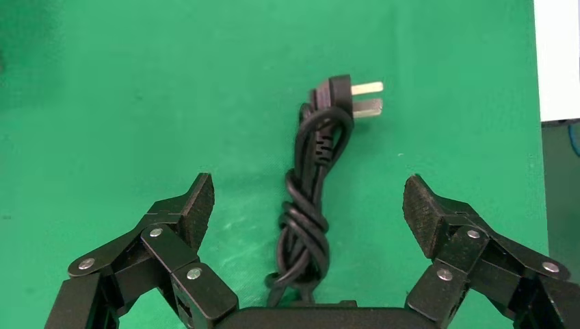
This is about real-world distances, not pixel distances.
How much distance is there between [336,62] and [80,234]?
22.5 centimetres

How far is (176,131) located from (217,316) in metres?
0.167

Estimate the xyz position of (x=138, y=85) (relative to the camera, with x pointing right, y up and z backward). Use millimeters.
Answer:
(-109, 59, -211)

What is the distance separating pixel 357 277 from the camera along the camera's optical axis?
0.231 m

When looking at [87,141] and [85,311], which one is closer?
[85,311]

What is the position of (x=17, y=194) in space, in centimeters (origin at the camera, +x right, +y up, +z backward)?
(-19.5, -1.9, -21.0)

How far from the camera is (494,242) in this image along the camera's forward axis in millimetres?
105

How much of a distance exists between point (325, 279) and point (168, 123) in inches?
6.52

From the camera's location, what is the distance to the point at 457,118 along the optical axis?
228 mm

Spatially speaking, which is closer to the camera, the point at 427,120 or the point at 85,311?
the point at 85,311

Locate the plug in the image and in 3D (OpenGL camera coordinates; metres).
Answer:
(338, 96), at (0.030, 0.045, -0.188)

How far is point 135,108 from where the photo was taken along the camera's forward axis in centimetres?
21.2

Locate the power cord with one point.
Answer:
(310, 199)

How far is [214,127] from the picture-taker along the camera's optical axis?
0.217m

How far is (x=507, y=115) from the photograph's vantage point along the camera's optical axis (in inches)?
9.04

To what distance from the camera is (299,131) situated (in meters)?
0.198

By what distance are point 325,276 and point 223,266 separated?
0.250ft

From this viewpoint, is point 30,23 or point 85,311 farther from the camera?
point 30,23

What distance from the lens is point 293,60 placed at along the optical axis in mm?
218
